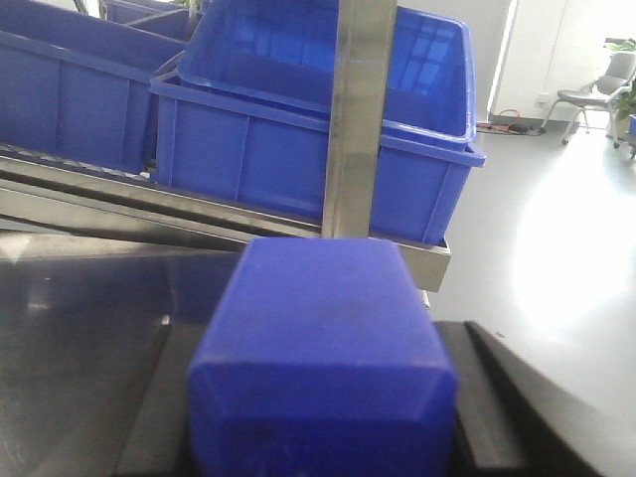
> the spot at pixel (x=595, y=312) or the deep bin at pixel (x=298, y=149) nearer to camera
deep bin at pixel (x=298, y=149)
> Which is farther out, the spot at pixel (x=495, y=364) or the steel post at pixel (x=363, y=109)?
steel post at pixel (x=363, y=109)
> I need the actual distance from the spot at pixel (x=73, y=73) to the deep bin at pixel (x=298, y=149), not the on-screen one. (in cm)
34.3
> What's the depth of the spot at pixel (x=449, y=333) in this frame in cm?
11.7
> In this picture, how far from the camera is the spot at pixel (x=448, y=387) in cm?
9.2
> Is the spot at pixel (x=73, y=73) more distant from the camera than 30cm?
Yep
> how far is the spot at pixel (x=484, y=332) from the steel post at pixel (x=363, y=109) in real life
(in cm)
49.4
